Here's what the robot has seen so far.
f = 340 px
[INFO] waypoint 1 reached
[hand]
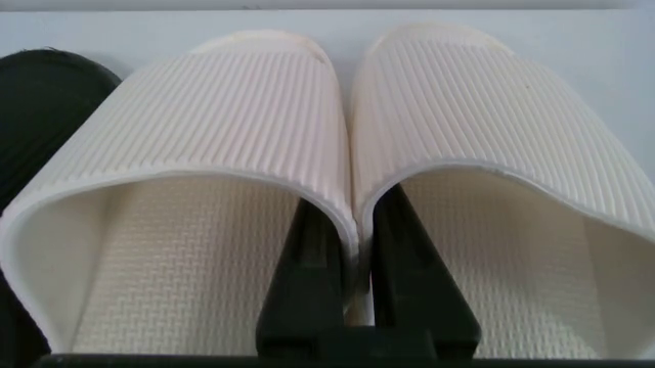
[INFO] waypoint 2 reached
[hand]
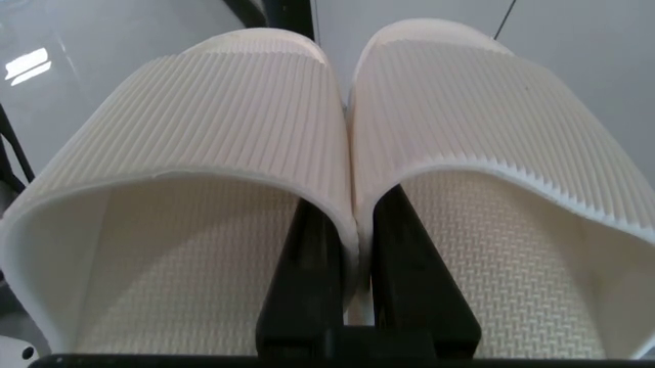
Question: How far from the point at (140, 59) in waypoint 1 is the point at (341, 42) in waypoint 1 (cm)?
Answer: Best guess: 13.3 centimetres.

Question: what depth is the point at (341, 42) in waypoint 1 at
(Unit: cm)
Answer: Its depth is about 21.9 centimetres.

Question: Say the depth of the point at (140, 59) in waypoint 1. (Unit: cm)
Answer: That's 22.1 centimetres.

